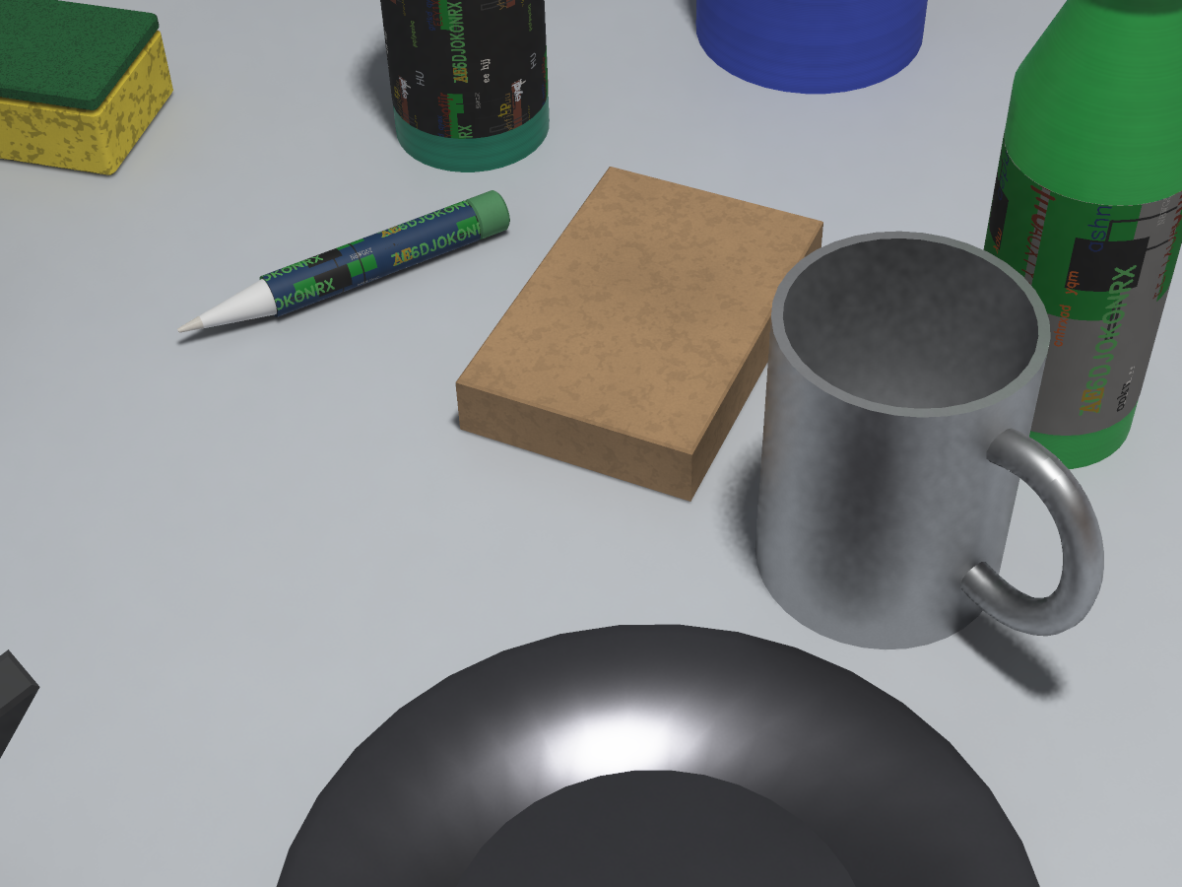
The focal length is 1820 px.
Prompt: What is the depth value of the spot at (194, 271)?
(A) 0.293 meters
(B) 0.064 meters
(C) 0.625 meters
(D) 0.137 meters
Response: (C)

Prompt: nearer the camera? the mug near (910, 482) or the marker near (361, 261)
(A) the mug
(B) the marker
Response: (A)

Prompt: Distance of the box near (637, 332) from camera < 0.9 meters?
(A) No
(B) Yes
Response: (B)

Prompt: Given the spot at (486, 791) and the spot at (653, 369), return the one farther from the camera.
(A) the spot at (653, 369)
(B) the spot at (486, 791)
Response: (A)

Prompt: Compute the depth of the spot at (942, 629) in camera coordinates.
(A) 0.980 meters
(B) 0.260 meters
(C) 0.505 meters
(D) 0.134 meters
Response: (C)

Prompt: If I'm looking through this camera, how far away is the spot at (181, 450)?
(A) 1.400 meters
(B) 0.890 meters
(C) 0.565 meters
Response: (C)

